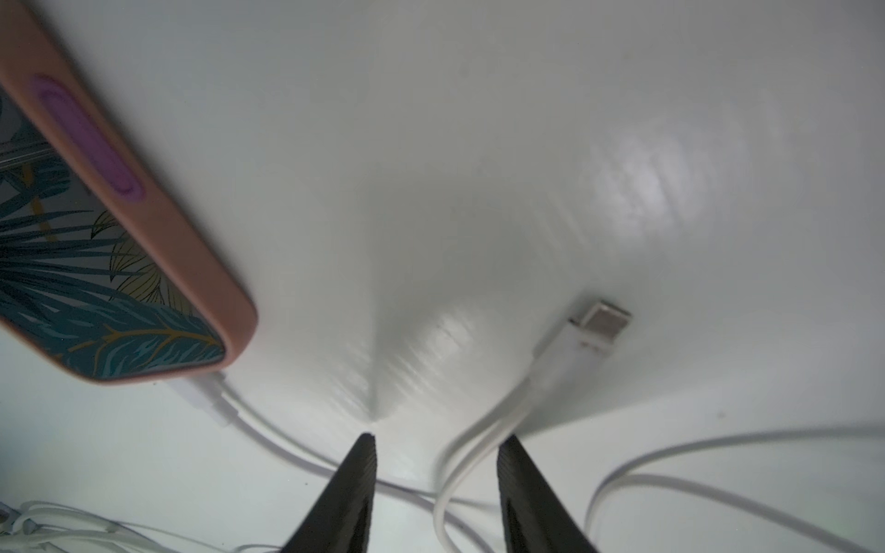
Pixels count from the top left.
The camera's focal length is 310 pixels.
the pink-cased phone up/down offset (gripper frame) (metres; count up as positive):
+0.048
